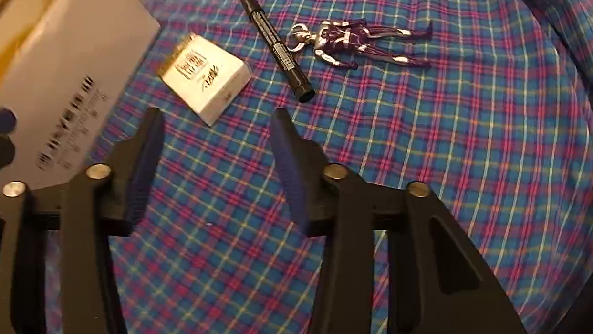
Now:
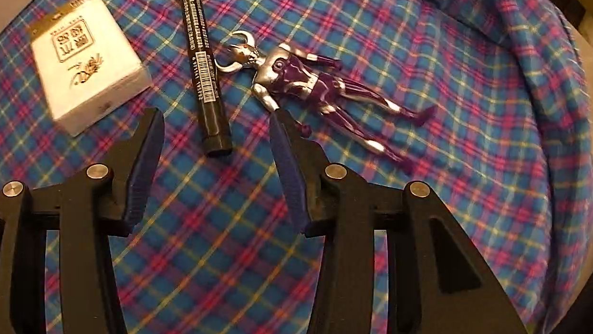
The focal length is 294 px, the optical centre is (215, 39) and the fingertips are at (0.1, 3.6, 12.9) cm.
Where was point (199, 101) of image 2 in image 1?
[285, 72]
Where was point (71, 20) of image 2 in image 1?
[186, 54]
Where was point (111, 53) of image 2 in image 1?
[221, 62]
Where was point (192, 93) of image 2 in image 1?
[280, 71]
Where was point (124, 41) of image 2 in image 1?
[227, 53]
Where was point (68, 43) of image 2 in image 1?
[190, 67]
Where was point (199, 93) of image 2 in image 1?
[283, 67]
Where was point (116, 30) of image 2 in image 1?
[219, 49]
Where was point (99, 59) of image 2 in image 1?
[216, 68]
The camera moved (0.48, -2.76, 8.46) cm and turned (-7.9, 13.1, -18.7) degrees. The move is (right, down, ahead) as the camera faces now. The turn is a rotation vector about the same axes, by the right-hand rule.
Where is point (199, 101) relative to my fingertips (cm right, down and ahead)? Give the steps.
In image 1: (285, 72)
Lens distortion: small
Without the rotation = (285, 72) rotated by (7.9, -13.1, 18.7) degrees = (210, 41)
Disparity in y = 41 - 101 = -60 px
Pixels from centre = 41 - 39 = 2 px
Depth = (focal length * move down - pixels from centre * move ahead) / disparity = (294 * (-2.76) - 2 * 8.46) / (-60) = (-811.44 - 16.92) / (-60) = -828.36 / (-60) = 13.8 cm
Right of the camera = (x - centre x) * depth / focal length = (199 - 215) * 13.8 / 294 = -0.8 cm
Down from the camera = (y - centre y) * depth / focal length = (101 - 39) * 13.8 / 294 = 2.9 cm
Offset = (right, down, depth) - fingertips = (-0.8, 2.9, 13.8) - (0.1, 3.6, 12.9) = (-0.9, -0.7, 0.9) cm
Between the fingers? maybe
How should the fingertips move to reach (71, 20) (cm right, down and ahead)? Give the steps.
In image 1: (186, 54)
Lens distortion: too large to triangulate
Depth by eye ~ 15.5 cm
Right of the camera ~ -8.3 cm
Down from the camera ~ -1.1 cm
Offset = (right, down, depth) - fingertips = (-8.3, -1.1, 15.5) - (0.1, 3.6, 12.9) = (-8.4, -4.7, 2.6) cm
Between the fingers? no
